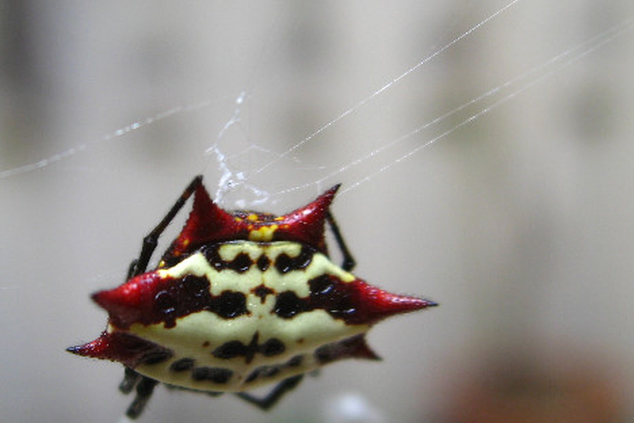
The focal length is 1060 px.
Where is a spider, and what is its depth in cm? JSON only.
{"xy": [239, 303], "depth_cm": 3.4}
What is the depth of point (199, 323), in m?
0.034
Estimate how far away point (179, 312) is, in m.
0.034
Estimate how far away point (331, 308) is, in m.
0.035
